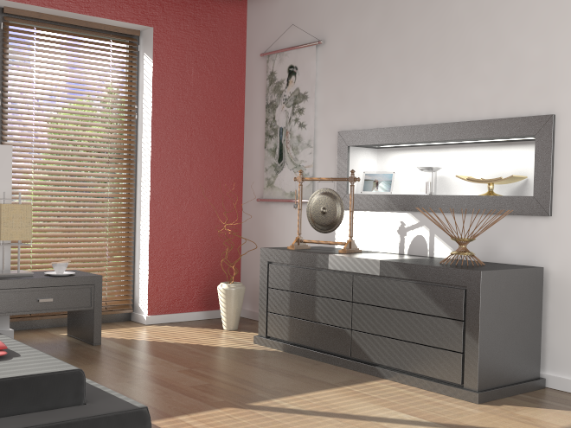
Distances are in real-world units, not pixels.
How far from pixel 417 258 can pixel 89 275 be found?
1.96m

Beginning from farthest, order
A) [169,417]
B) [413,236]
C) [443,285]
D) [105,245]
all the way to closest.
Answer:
[105,245] > [413,236] > [443,285] > [169,417]

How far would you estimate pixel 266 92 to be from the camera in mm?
5689

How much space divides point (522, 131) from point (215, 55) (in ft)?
8.61

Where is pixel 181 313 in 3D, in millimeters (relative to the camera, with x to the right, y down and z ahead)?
(-761, 727, 5613)

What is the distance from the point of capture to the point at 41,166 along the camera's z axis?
16.9 feet

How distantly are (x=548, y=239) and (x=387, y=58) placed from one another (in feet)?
5.18

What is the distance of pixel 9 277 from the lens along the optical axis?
14.4 ft

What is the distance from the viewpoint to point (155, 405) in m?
3.32

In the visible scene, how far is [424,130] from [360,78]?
2.23 ft

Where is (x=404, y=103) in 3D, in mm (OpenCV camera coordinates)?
(718, -668, 4624)

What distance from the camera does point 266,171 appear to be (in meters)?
5.67

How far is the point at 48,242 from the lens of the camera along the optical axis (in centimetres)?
518

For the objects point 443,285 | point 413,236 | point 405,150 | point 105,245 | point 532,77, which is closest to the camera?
point 443,285

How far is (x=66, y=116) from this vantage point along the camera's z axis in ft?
17.2

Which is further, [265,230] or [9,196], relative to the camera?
[265,230]

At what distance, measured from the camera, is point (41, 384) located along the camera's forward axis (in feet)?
8.34

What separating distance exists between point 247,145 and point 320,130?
86 centimetres

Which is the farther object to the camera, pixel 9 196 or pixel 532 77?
pixel 9 196

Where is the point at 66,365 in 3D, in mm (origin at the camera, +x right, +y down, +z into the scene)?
(-763, 528, 2682)

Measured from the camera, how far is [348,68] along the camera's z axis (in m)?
5.02

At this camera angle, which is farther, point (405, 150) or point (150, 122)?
point (150, 122)

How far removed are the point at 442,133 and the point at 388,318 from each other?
115cm
